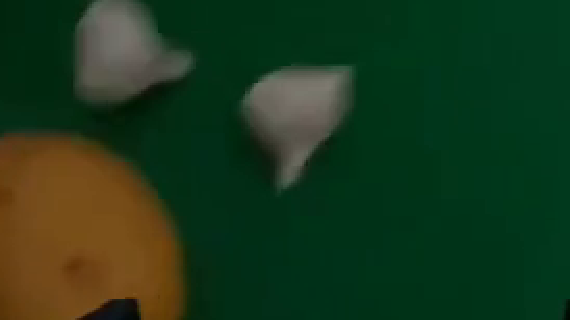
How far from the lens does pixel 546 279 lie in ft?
0.76

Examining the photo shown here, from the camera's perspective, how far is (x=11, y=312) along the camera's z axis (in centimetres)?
15.2

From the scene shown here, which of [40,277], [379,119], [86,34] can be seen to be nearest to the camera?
[40,277]

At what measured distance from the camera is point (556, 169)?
25.0cm

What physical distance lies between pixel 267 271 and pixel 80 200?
7.7 centimetres

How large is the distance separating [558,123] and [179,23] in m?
0.15

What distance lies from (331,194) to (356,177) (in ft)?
0.04

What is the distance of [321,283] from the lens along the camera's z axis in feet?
0.72

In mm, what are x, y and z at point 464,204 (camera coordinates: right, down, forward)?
(64, 16, 239)

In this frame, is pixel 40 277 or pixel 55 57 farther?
pixel 55 57

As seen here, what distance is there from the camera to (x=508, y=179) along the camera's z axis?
24.6 centimetres

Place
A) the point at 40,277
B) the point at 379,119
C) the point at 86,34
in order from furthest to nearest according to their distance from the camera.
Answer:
the point at 379,119
the point at 86,34
the point at 40,277

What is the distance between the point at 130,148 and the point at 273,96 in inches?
2.08

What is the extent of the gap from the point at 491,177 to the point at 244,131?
9.1cm

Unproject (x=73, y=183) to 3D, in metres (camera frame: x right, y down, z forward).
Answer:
(-0.051, 0.006, 0.165)

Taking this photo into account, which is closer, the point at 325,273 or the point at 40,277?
the point at 40,277

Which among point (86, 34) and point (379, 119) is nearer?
point (86, 34)

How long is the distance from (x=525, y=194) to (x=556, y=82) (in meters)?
0.05

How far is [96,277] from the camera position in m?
0.15

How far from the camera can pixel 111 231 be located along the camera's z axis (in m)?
0.16

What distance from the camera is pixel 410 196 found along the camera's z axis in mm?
238

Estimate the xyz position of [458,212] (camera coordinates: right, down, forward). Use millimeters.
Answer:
(62, 19, 237)

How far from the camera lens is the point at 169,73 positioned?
233 mm
